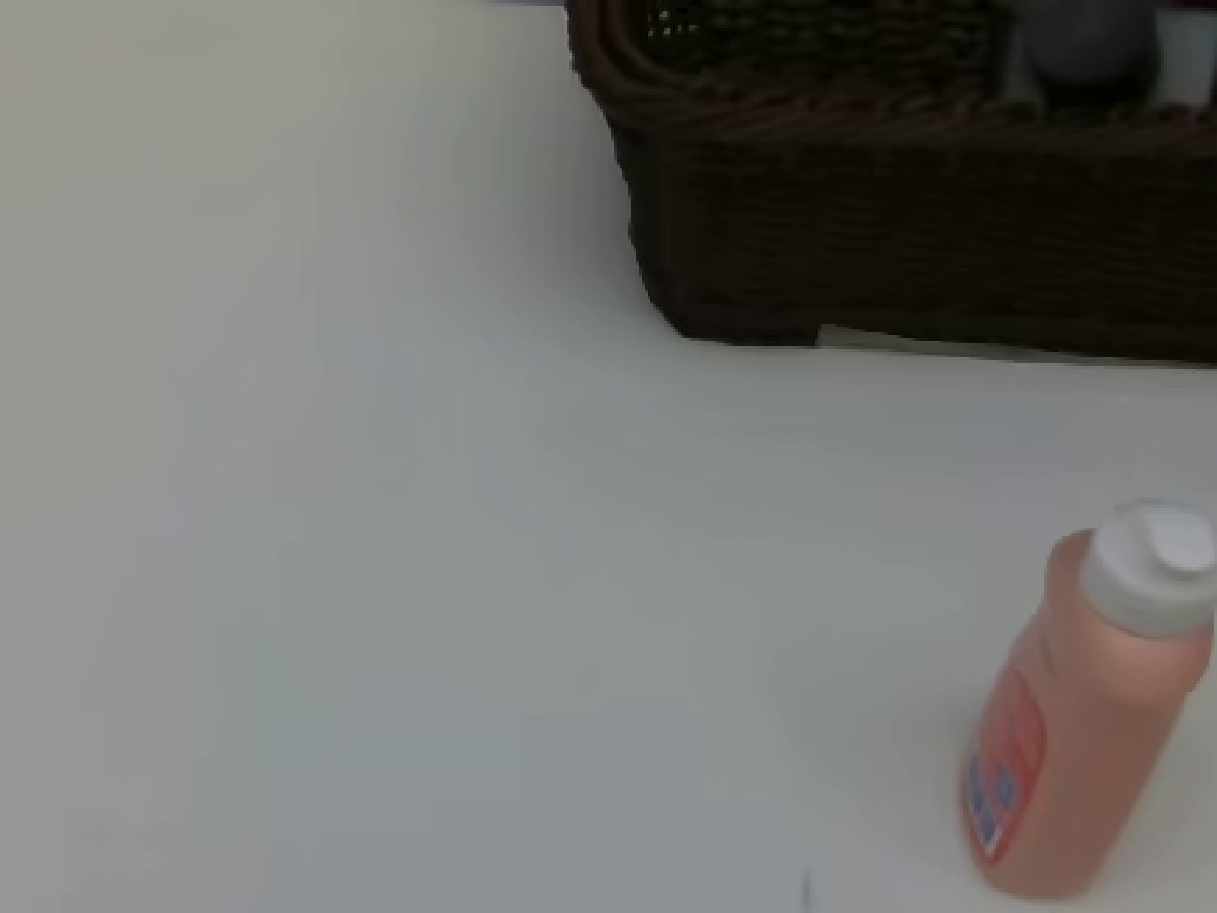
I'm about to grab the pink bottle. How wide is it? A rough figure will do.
Something like 4 cm.
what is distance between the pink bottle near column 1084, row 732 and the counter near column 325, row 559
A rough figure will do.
22 cm
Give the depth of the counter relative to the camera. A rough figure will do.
The counter sits about 48 cm away.
